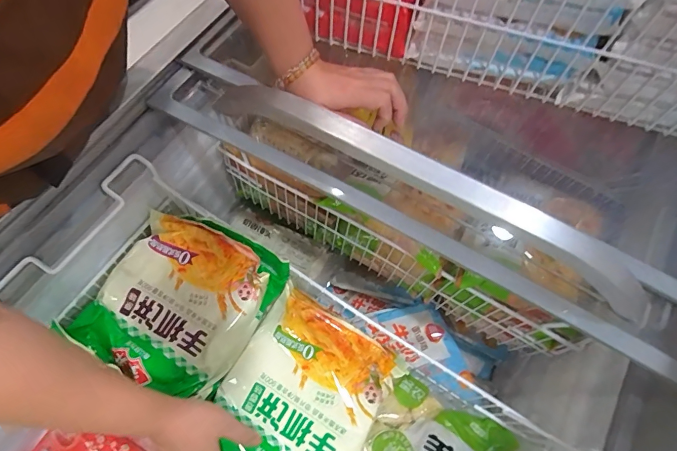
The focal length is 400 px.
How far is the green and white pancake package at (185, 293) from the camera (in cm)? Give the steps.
Endpoints: (225, 226), (126, 376)
Physical size ≈ 25.4 cm
Apparent size = sqrt((225 - 126)^2 + (376 - 226)^2) = 180 px
Depth = focal length * physical size / apparent size = 400 * 25.4 / 180 = 56.4 cm
